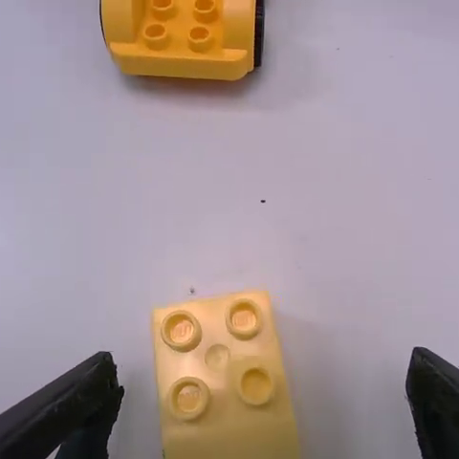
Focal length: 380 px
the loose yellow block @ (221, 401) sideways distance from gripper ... left 1.0 centimeters
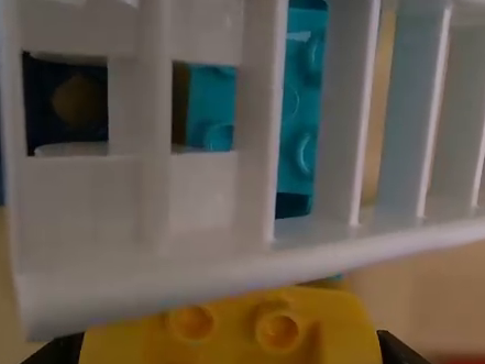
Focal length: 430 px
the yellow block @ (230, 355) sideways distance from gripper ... right 0.1 centimeters
